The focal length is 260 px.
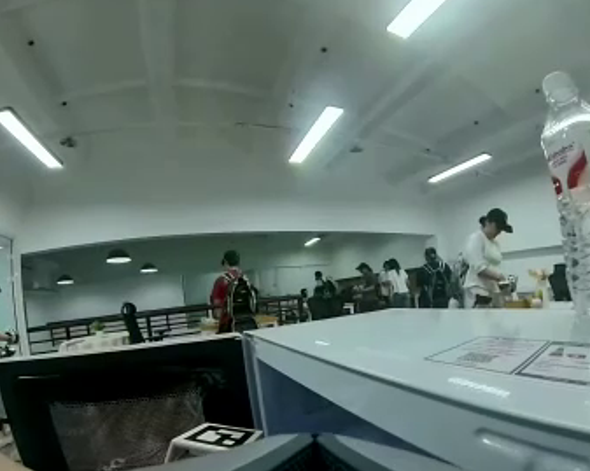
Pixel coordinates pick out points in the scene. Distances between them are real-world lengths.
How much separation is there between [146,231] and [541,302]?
188.24 inches

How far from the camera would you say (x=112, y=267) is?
165.36 inches

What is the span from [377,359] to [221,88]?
12.938ft

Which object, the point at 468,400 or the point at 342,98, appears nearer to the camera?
the point at 468,400

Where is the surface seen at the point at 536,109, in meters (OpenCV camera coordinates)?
(3.548, -2.205, 3.160)

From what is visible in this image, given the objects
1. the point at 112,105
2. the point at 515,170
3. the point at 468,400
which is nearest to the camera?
the point at 468,400

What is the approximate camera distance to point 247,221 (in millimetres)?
4437

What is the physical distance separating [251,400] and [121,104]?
4223 millimetres

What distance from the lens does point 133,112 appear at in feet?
11.358

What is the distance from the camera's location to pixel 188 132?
4.030 metres

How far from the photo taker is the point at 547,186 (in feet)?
12.277

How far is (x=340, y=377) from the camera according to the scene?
13.7 cm

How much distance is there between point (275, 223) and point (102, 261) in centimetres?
307.6

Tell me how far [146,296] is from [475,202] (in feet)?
21.759

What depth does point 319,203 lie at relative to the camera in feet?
15.912

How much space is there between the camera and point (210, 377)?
0.291 metres

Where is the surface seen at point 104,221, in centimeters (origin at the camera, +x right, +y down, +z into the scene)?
(-293.3, -35.1, 379.7)

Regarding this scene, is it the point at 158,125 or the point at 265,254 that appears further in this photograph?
the point at 265,254

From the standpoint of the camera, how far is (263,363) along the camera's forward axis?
29.9 centimetres

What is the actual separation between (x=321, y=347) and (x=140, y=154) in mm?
4874

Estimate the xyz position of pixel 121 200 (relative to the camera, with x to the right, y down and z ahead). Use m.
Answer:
(-2.684, -0.653, 3.935)

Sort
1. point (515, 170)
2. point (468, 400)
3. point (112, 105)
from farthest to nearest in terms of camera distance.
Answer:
point (515, 170)
point (112, 105)
point (468, 400)
